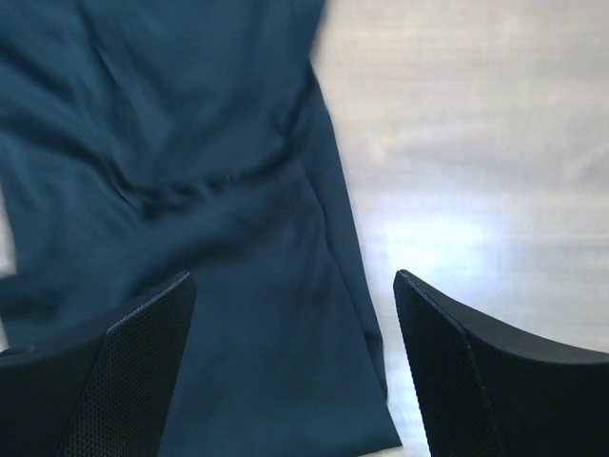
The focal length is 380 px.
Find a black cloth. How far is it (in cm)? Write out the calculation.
Pixel: (167, 147)
Edges: (12, 228), (354, 228)
Size in the image = 354 - 12 = 342 px
Physical size ≈ 24.5 cm
Distance = focal length · physical size / size in the image = 380 · 24.5 / 342 = 27.2 cm
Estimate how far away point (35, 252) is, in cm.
26.3
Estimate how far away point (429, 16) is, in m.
0.267
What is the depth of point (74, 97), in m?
0.268
